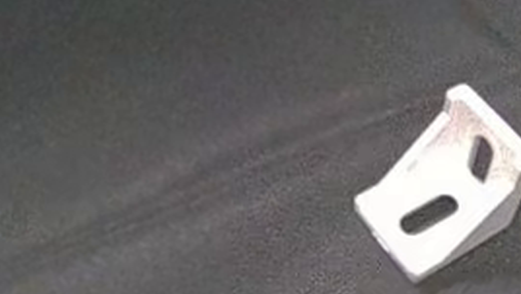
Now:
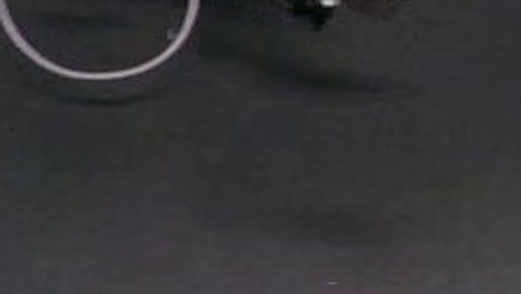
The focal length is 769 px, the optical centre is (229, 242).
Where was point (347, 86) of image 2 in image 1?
out of view
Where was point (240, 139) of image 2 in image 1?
out of view
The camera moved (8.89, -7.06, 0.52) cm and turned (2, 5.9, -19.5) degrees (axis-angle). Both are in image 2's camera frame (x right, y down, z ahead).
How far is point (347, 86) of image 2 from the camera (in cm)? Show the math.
Same point in image 1: out of view, so can't triangulate
Depth ≈ 38.2 cm
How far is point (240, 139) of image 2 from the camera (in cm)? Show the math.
Same point in image 1: out of view, so can't triangulate
Depth ≈ 35.2 cm
